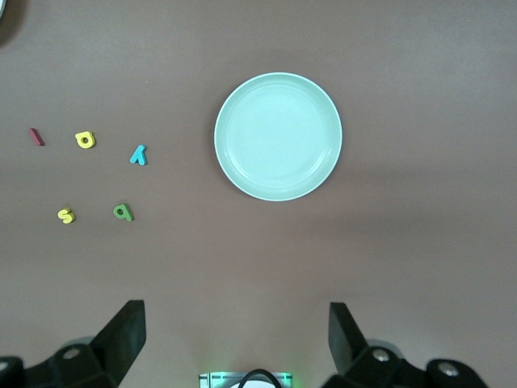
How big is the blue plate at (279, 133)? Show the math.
Real size ≈ 19.8 cm
Opposite edges: (214, 137), (342, 137)
Size in the image = 342 - 214 = 128 px
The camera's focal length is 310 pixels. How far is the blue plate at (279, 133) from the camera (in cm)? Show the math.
Depth = focal length * real size / size in the image = 310 * 19.8 / 128 = 48.0 cm
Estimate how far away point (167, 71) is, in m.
0.476
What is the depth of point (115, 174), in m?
0.523
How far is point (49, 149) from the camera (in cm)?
50.8
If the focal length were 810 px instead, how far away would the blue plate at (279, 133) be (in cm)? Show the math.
Depth = focal length * real size / size in the image = 810 * 19.8 / 128 = 125.3 cm
